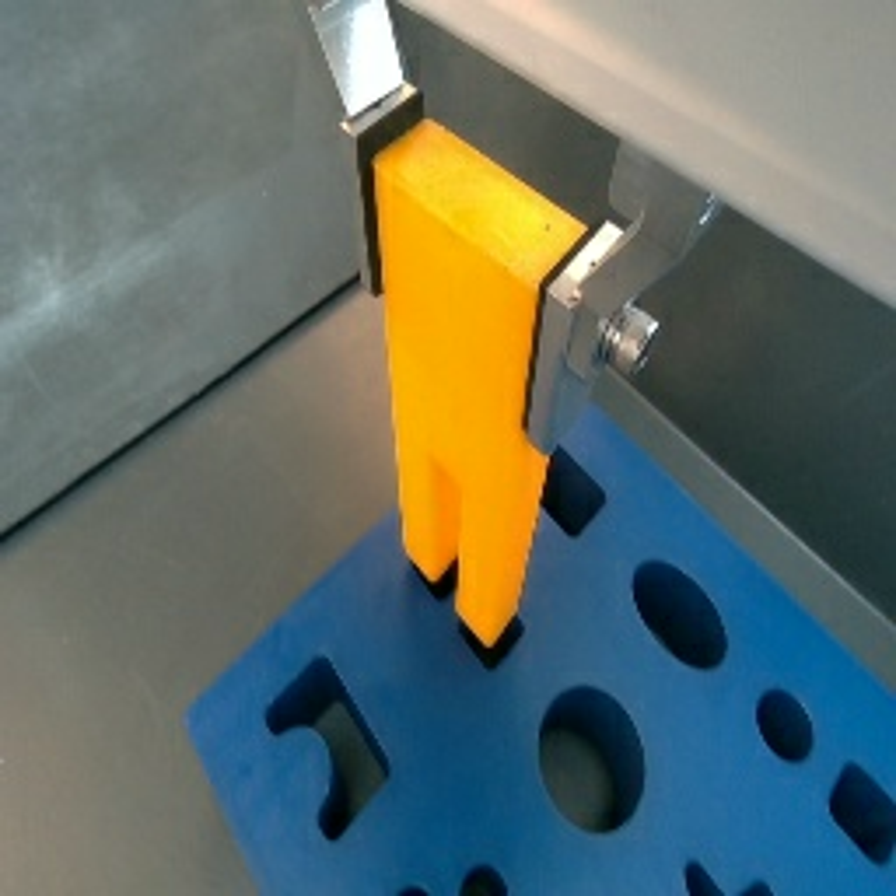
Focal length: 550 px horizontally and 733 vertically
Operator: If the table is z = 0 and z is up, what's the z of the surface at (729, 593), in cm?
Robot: 4.9
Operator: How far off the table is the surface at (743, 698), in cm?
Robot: 4.9
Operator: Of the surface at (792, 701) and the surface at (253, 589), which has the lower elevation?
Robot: surface at (253, 589)
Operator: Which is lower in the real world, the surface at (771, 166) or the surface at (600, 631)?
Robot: surface at (600, 631)
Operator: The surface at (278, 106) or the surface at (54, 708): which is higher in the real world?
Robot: surface at (278, 106)
